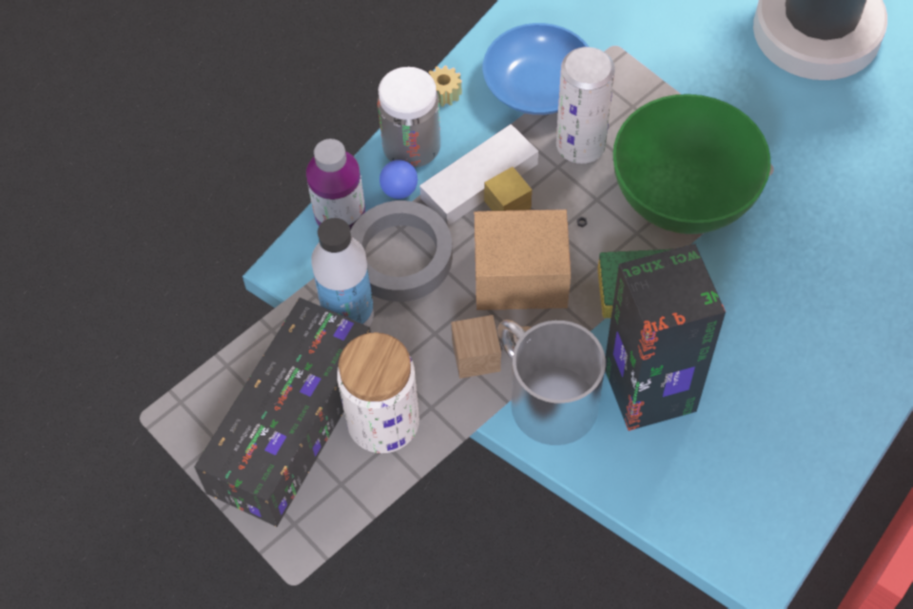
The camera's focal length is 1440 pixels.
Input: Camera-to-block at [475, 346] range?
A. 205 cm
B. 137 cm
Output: B.
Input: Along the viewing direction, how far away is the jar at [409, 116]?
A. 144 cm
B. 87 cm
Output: A.
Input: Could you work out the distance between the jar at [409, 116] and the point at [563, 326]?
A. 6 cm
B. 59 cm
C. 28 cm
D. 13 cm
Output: C.
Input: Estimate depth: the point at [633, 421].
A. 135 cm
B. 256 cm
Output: A.
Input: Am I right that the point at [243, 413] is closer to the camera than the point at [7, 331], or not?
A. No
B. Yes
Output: B.
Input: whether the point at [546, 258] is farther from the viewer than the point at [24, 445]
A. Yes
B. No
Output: B.
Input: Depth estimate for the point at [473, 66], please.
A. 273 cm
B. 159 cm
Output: B.
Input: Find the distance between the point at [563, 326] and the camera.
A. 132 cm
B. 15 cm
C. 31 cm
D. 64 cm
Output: A.
